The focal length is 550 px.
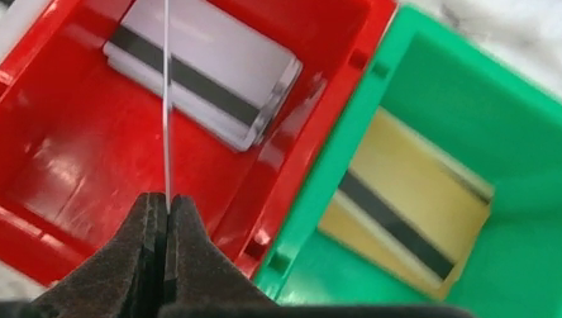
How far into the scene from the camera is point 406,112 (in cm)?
29.1

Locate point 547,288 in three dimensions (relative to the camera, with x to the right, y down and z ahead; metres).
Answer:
(0.107, 0.052, 0.246)

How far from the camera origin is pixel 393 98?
0.29 m

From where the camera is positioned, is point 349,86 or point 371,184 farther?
point 371,184

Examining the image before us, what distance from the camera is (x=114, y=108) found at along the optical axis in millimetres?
273

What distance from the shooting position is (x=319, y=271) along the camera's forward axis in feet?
0.94

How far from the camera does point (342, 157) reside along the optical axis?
0.721 ft

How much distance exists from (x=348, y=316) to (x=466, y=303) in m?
0.27

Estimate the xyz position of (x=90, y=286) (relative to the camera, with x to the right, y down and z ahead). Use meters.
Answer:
(-0.029, 0.020, 0.082)

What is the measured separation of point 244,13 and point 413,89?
3.59 inches

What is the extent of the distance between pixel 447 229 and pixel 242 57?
0.14m

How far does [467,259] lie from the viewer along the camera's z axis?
0.996ft

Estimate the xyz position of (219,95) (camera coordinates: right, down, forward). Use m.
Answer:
(-0.032, -0.033, 0.281)

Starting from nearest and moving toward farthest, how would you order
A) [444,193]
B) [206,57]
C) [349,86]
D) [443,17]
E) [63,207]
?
[349,86], [63,207], [206,57], [444,193], [443,17]

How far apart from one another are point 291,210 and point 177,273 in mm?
124

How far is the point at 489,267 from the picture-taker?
11.21 inches

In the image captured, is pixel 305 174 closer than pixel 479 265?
Yes

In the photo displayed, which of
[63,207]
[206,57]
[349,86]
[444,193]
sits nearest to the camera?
[349,86]

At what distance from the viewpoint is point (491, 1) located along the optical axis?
0.35m

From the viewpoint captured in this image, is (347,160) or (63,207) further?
(63,207)

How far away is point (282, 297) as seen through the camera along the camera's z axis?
278 millimetres

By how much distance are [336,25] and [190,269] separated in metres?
0.19

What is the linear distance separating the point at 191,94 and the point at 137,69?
0.03m
